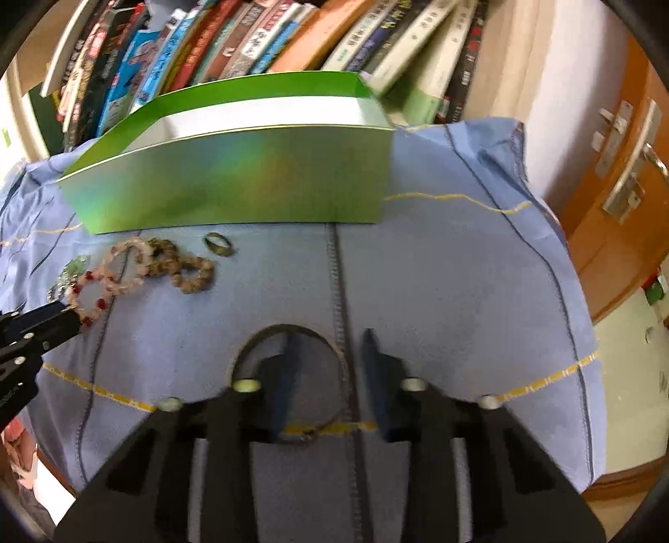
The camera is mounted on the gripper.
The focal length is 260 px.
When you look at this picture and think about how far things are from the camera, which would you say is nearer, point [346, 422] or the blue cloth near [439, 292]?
point [346, 422]
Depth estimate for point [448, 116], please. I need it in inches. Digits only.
11.4
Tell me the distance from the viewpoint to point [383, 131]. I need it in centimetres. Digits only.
12.2
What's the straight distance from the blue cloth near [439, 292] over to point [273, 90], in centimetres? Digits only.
29.2
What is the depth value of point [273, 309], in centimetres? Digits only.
14.1
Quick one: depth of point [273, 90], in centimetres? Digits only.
25.2
